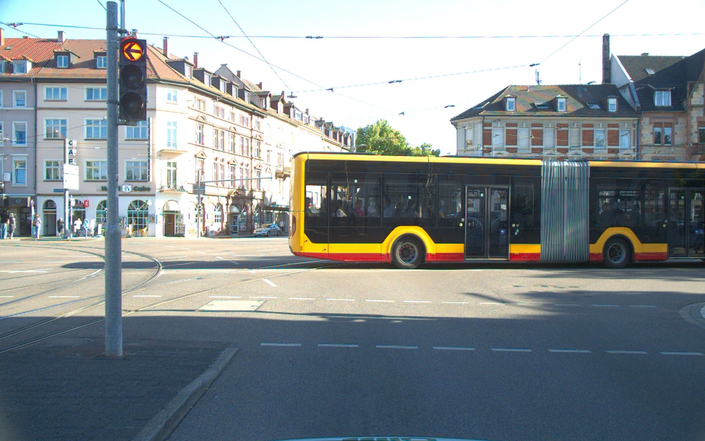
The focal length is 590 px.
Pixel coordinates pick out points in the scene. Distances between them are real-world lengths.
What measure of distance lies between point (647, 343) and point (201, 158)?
5822 cm

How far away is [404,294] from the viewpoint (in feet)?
37.7

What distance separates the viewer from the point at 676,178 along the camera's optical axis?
1863cm

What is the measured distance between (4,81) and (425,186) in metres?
52.5

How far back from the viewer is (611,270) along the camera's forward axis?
1726 centimetres

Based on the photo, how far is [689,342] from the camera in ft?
25.0

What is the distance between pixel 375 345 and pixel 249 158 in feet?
222

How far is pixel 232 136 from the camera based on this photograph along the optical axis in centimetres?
6917

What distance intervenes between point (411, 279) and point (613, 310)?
5.31 meters

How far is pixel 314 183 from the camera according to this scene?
62.0ft

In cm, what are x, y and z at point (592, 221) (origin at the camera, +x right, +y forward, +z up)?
(724, 1836, -13)

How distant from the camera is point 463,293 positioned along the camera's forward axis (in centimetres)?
1190

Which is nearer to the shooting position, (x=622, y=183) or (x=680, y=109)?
(x=622, y=183)

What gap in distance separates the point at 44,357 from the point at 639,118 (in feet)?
201

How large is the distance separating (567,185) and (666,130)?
170 feet

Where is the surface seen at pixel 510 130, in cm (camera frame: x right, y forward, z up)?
(1493, 5797, 803)

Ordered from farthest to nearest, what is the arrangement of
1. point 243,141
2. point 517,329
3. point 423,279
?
point 243,141, point 423,279, point 517,329

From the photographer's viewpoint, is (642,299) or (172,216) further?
(172,216)

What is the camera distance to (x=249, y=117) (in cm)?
7291

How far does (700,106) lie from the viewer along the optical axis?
57679 mm

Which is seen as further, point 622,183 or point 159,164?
point 159,164

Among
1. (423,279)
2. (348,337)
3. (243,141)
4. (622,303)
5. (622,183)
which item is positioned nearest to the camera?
(348,337)

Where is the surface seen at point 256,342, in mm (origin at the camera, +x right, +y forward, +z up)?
(-1209, 7068, -1425)
